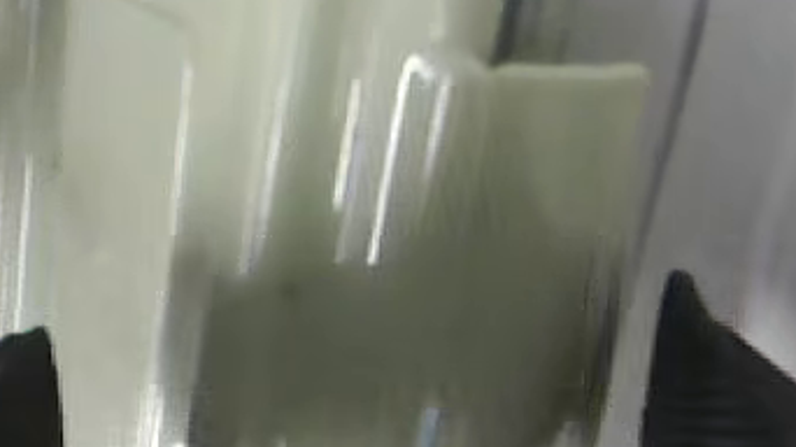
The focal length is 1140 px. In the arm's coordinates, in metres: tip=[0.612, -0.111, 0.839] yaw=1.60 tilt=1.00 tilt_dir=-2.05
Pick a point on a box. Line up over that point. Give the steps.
Box: pixel (292, 175)
Spot straight below the gripper: (355, 395)
Gap right in the image ≈ 0.006 m, ignoring height (the point only appears left of the landing spot because of the viewpoint)
Gap up in the image ≈ 0.023 m
Image right, in the arm's axes = (cos(yaw), sin(yaw)) = (cos(1.60), sin(1.60)) = (-0.029, 1.000)
Image up, in the arm's axes = (-sin(yaw), cos(yaw)) = (-1.000, -0.029)
Move = gap right · image right + gap up · image up = 0.006 · (-0.029, 1.000) + 0.023 · (-1.000, -0.029) = (-0.023, 0.005) m
Goal = tip + move = (0.612, -0.111) + (-0.023, 0.005) = (0.589, -0.106) m
Length of the move = √((-0.023)² + 0.005²) = 0.024 m
Lined up before the move (within 0.02 m)? 0.024 ≥ 0.02, so no
